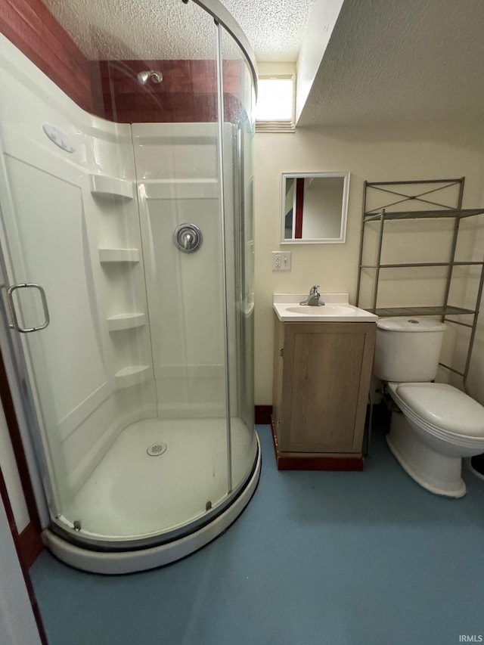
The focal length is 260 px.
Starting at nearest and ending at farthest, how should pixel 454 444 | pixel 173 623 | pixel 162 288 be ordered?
pixel 173 623
pixel 454 444
pixel 162 288

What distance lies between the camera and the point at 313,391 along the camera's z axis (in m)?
1.34

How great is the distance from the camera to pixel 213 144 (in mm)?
1279

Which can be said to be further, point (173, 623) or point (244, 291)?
point (244, 291)

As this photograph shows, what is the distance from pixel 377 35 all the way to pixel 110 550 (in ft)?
6.96

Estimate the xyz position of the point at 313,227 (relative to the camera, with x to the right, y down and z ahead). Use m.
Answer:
(0.44, -0.59, 1.58)

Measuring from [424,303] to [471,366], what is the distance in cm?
46

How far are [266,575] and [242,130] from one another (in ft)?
6.20

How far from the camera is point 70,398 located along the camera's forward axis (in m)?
1.15

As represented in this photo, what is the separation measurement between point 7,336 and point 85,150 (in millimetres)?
924

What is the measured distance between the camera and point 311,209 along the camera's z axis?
1574mm

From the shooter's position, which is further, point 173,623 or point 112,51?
point 112,51

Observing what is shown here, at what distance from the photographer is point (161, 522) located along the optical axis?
3.35 ft

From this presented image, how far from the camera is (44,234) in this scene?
1.01 m

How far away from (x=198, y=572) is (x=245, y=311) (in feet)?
3.59

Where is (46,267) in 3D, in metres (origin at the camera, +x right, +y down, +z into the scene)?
(-0.78, -0.22, 1.02)

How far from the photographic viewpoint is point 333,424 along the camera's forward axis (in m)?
1.37

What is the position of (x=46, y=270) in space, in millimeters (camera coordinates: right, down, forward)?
(-778, -208, 1021)

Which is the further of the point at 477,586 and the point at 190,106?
the point at 190,106

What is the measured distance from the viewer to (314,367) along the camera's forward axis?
131cm

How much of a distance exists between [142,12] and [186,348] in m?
1.54

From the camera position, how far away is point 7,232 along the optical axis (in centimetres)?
85

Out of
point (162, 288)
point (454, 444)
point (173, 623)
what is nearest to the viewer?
point (173, 623)
